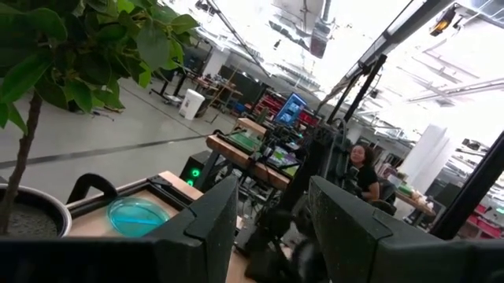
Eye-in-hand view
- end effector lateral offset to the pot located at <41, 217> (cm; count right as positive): -29.6
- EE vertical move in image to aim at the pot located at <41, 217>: down
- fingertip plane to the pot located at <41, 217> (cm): 18.7
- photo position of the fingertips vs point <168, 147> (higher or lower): lower
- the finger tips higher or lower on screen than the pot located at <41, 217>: higher
